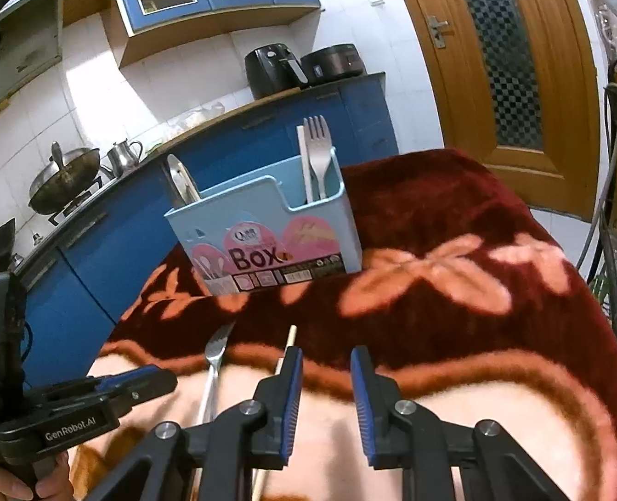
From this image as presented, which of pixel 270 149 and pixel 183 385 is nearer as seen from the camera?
pixel 183 385

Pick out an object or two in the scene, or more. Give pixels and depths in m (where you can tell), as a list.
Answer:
- spoon (182,185): 0.313 m
- wooden door (508,65)
- fork (317,157): 0.271 m

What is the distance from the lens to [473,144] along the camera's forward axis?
121.5cm

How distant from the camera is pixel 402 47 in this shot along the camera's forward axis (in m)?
1.13

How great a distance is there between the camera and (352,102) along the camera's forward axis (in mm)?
1212

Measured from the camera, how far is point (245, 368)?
8.21 inches

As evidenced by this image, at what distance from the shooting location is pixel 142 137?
1.04 m

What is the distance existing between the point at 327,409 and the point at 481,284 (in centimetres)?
14.9

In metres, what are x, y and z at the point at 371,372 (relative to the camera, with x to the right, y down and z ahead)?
(0.023, 0.044, 0.094)

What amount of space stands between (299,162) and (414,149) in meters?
1.44

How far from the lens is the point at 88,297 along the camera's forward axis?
1.972 ft

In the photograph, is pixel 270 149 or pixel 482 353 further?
pixel 270 149

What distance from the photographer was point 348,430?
0.455 ft

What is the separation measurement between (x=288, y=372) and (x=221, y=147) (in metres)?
0.87

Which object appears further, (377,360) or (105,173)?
(105,173)

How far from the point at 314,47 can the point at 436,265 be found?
1.78 m

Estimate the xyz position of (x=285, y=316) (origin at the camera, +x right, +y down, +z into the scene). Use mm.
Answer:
(-20, 58, 244)

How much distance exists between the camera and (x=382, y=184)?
41.1 centimetres
